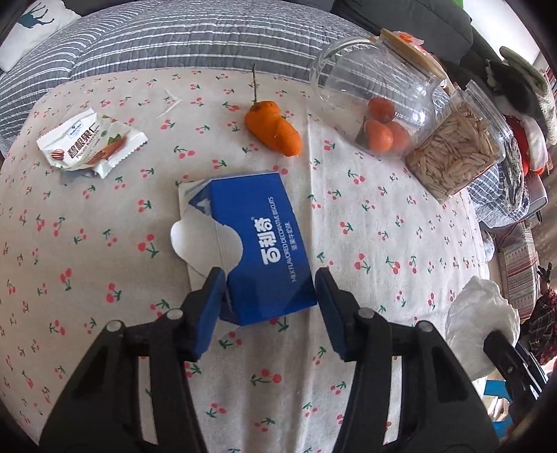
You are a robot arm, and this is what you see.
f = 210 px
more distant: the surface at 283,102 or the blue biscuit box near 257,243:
surface at 283,102
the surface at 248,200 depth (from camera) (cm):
12.9
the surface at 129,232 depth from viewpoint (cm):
12.6
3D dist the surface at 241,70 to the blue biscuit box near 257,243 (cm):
24.1
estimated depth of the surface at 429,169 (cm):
20.3
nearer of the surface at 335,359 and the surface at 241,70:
surface at 335,359
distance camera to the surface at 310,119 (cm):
20.5
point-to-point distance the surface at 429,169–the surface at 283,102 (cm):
19.1
